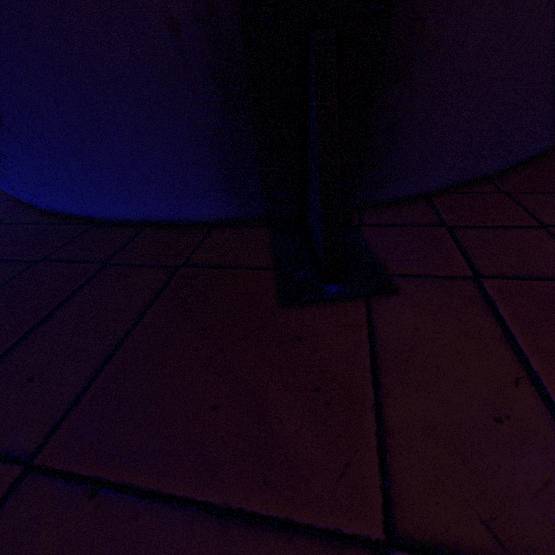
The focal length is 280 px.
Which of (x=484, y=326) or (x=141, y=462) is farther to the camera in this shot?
(x=484, y=326)

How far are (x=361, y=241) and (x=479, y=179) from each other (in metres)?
1.17

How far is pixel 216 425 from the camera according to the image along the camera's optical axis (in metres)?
0.76

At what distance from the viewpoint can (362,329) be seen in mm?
976

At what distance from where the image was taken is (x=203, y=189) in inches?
58.4

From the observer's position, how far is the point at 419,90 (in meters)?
1.18

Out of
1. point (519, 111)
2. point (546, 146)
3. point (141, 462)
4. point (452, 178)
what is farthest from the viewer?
point (546, 146)

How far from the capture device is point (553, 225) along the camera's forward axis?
1.39 meters

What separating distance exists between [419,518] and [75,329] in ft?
4.12

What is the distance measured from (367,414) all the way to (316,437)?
0.15 meters

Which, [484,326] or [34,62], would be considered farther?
[34,62]

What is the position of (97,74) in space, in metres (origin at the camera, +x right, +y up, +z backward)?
(-0.69, 0.79, -1.07)

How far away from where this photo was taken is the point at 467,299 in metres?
1.04

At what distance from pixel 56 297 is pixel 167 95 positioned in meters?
1.02

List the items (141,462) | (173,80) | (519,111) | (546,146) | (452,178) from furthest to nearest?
(546,146)
(452,178)
(519,111)
(173,80)
(141,462)

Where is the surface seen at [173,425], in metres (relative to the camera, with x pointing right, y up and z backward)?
(-0.29, -0.41, -0.77)

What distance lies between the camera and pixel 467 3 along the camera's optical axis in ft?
3.20

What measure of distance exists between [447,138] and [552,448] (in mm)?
1353

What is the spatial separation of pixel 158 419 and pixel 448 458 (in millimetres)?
752

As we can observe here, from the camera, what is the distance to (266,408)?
78 cm

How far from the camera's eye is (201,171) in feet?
4.58

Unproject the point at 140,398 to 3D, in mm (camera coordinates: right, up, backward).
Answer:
(-418, -368, -843)
